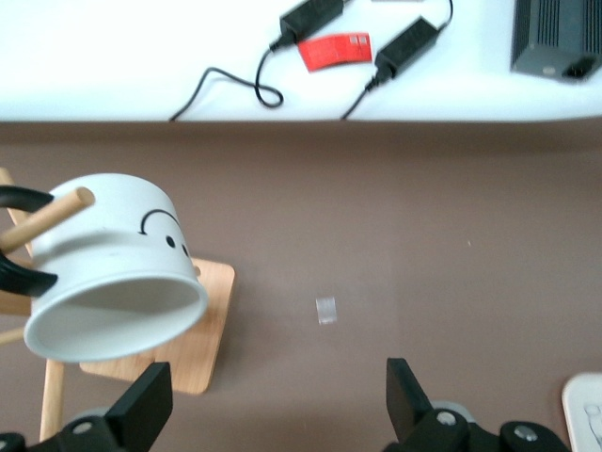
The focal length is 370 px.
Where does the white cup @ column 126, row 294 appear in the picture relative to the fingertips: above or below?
The white cup @ column 126, row 294 appears above the fingertips in the picture.
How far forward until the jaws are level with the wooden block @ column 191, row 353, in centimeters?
27.0 centimeters ahead.
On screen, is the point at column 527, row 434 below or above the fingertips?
The point at column 527, row 434 appears below the fingertips in the 2D image.
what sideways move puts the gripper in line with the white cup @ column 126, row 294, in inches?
Around 4.5 inches left.
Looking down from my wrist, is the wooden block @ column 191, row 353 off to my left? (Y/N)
Y
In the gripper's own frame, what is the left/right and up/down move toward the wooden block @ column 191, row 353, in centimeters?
It's 12.8 centimeters left and 11.3 centimeters down.
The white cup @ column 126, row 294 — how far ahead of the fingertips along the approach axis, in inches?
3.5 inches.
